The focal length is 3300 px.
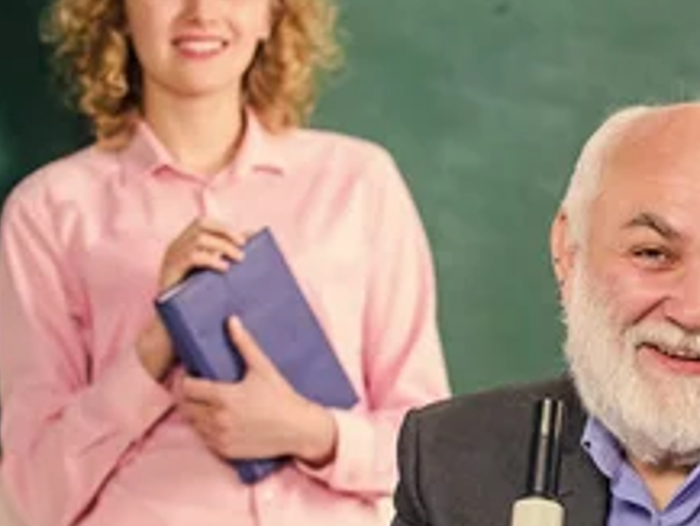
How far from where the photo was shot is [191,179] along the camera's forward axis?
4949 mm

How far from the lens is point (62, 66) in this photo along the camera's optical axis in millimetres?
5013

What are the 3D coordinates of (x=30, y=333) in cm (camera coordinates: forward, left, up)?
(484, 46, -10)

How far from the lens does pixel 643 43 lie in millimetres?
5901

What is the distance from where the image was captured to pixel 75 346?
192 inches

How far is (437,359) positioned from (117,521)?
0.64m

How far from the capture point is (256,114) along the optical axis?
16.6 ft

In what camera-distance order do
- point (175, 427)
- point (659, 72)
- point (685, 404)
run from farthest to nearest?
point (659, 72) → point (175, 427) → point (685, 404)

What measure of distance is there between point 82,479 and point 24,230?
37 cm

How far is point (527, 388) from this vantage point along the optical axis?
12.2ft

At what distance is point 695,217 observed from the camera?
3.58 metres

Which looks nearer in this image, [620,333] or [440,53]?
[620,333]

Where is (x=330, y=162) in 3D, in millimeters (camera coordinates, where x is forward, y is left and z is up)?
(5123, 30, 155)

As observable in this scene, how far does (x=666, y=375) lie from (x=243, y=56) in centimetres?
156

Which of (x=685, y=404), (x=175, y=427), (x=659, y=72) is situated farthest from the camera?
(x=659, y=72)

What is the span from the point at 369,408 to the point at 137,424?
18.4 inches

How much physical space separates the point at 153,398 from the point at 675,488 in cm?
137

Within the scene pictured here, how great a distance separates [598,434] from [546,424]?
26 cm

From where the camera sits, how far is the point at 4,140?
496cm

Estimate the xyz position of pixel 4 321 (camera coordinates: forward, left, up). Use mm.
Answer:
(4868, 503, -85)

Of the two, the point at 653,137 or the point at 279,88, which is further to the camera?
the point at 279,88

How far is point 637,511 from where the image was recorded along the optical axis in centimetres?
354

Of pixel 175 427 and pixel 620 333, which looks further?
pixel 175 427
